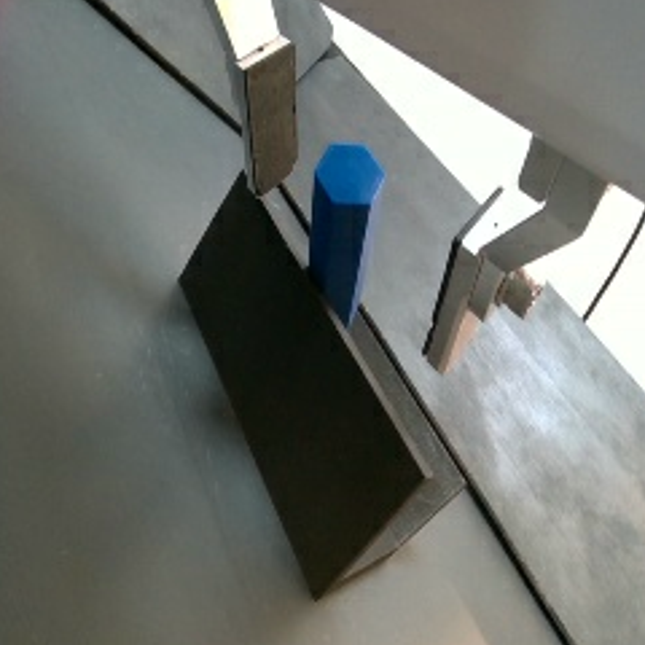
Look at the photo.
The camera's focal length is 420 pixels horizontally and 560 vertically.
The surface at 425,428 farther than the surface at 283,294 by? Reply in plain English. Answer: By about 46 millimeters.
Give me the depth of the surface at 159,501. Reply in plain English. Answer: 113 millimeters from the camera.
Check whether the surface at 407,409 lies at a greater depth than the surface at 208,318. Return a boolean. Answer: True
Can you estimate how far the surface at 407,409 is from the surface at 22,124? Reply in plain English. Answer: I'd say 192 millimeters.
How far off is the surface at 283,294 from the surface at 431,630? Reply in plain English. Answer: My estimate is 122 millimeters.
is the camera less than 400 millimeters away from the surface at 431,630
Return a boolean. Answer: True
